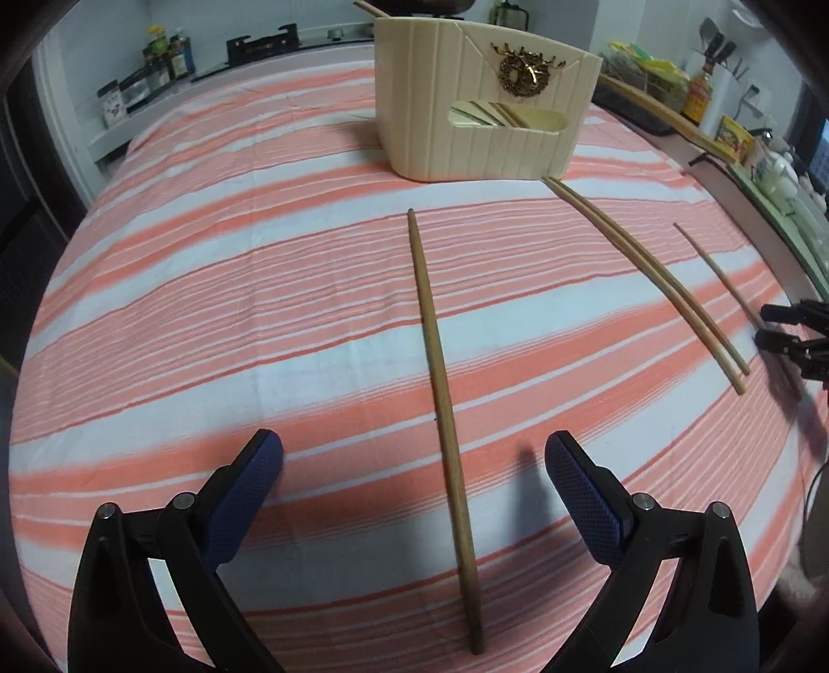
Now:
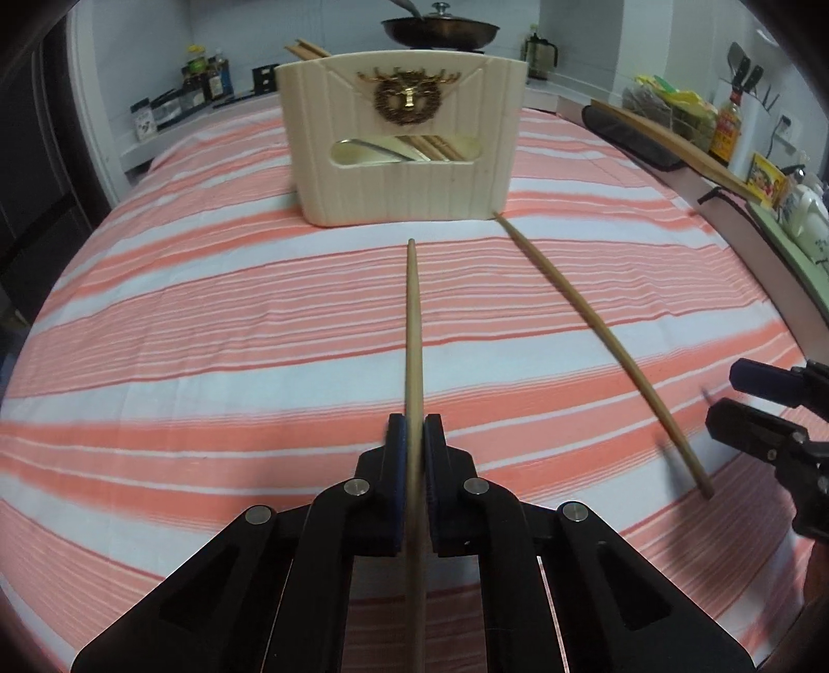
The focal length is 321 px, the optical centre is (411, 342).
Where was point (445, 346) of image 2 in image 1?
[591, 281]
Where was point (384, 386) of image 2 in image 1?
[566, 316]
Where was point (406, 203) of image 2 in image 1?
[503, 163]
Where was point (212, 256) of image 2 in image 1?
[304, 212]
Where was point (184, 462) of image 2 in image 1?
[406, 433]
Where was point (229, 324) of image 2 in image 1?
[382, 277]
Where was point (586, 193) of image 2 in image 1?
[609, 157]
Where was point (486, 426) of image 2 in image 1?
[635, 337]
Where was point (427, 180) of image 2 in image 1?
[523, 144]
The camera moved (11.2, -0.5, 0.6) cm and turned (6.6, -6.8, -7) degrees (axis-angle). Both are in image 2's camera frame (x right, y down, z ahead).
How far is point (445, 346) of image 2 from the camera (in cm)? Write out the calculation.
Match in image 1: (591, 281)
Lens distortion: too large to triangulate
Estimated depth ≈ 15.3 cm
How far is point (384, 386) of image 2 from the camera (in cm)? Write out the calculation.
Match in image 1: (566, 316)
Lens distortion: too large to triangulate
Estimated depth ≈ 14.0 cm
